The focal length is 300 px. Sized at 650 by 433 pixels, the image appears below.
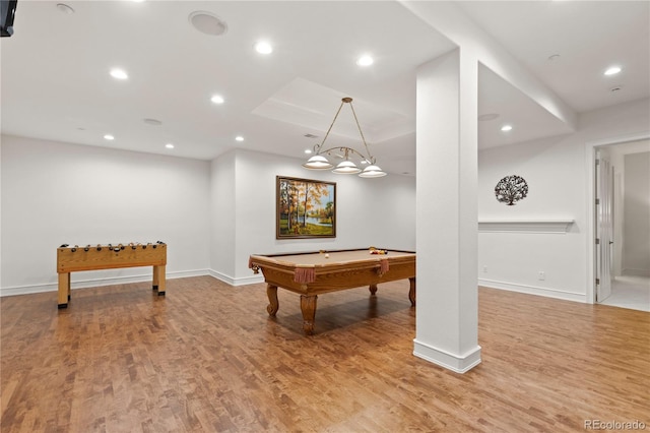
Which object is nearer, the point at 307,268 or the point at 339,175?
the point at 307,268

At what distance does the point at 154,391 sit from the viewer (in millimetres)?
2225

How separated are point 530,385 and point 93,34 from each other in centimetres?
438

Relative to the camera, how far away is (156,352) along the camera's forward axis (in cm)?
291

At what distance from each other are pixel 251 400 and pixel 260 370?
44 cm

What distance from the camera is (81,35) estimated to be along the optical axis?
8.06 feet

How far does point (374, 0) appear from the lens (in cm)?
203

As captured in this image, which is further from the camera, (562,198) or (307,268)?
(562,198)

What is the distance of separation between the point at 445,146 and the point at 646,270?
7.99 metres

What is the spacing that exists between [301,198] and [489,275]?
4.16 m

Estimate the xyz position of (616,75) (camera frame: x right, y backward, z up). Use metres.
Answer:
(3.40, -3.53, 1.64)

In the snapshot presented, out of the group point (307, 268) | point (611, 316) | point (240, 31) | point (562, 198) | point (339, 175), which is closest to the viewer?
point (240, 31)

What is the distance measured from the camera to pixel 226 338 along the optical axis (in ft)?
10.6

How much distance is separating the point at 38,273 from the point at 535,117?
8417 millimetres

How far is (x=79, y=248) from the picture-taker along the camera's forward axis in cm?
459

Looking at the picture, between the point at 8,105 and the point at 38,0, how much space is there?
9.16ft

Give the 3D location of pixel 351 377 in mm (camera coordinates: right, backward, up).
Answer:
(215, -2424, -1289)

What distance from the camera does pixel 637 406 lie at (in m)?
2.02

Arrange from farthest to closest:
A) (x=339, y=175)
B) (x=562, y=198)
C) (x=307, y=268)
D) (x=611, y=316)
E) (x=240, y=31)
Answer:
(x=339, y=175), (x=562, y=198), (x=611, y=316), (x=307, y=268), (x=240, y=31)

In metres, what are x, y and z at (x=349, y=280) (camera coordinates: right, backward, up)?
(0.30, -3.59, -0.75)

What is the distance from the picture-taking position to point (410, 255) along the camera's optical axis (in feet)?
13.8

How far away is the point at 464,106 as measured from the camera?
254cm

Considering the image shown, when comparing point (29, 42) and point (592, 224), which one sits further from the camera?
point (592, 224)
